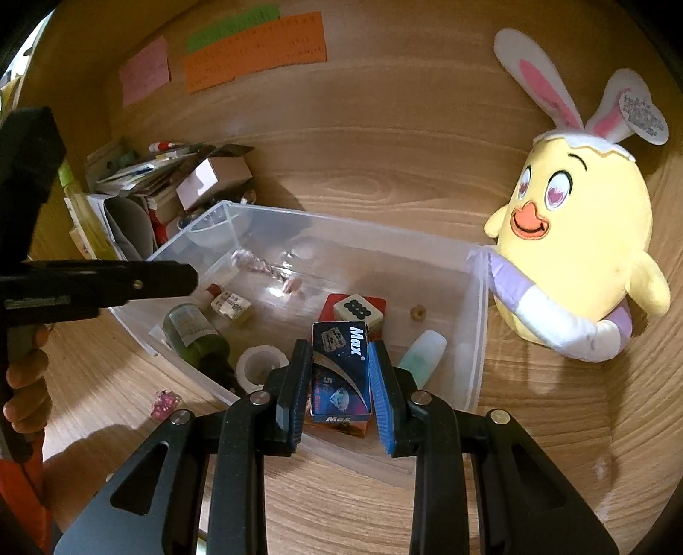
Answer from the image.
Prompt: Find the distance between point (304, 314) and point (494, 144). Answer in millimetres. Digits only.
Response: 255

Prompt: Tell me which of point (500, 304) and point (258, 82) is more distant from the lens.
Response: point (258, 82)

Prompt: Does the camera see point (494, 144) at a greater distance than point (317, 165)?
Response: no

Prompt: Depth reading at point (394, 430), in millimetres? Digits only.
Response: 68

